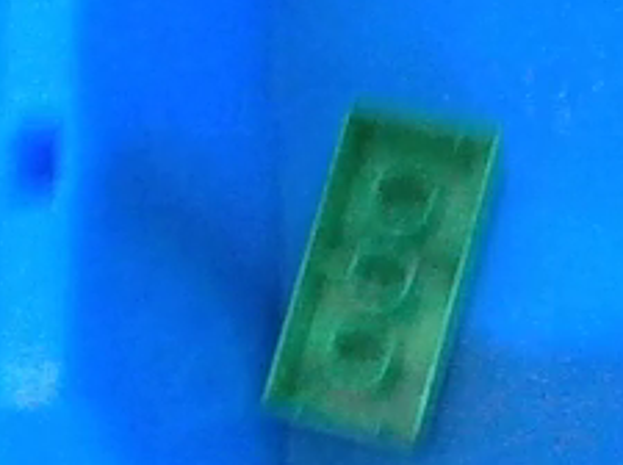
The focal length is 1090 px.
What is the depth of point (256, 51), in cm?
23.4
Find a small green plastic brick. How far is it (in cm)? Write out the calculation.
Location: (361, 355)
Endpoints: (340, 434), (421, 123)
Size in the image = √((421 - 340)² + (434 - 123)²) = 321 px
Real size ≈ 6.5 cm
Depth = focal length × real size / size in the image = 1090 × 6.5 / 321 = 22.1 cm
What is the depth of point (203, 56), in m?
0.195
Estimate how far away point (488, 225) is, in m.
0.230
